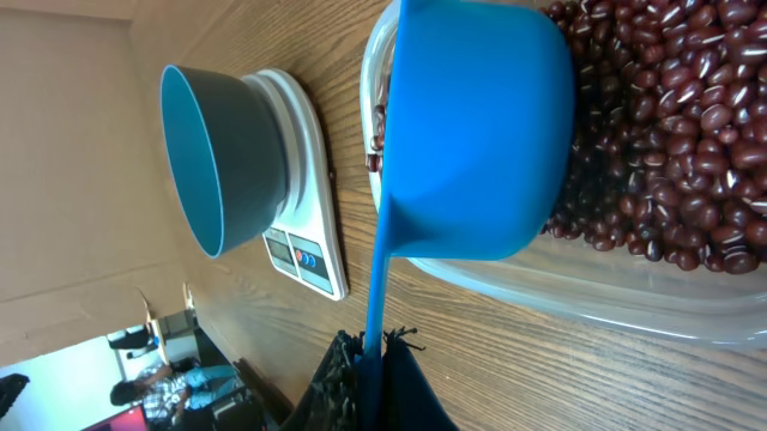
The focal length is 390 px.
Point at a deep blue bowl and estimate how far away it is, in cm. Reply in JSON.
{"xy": [219, 125], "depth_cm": 27.7}
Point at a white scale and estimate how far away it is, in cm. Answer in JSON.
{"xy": [300, 237], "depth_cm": 38.7}
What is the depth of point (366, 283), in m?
0.35
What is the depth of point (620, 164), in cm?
13.7
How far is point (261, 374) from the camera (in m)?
0.69
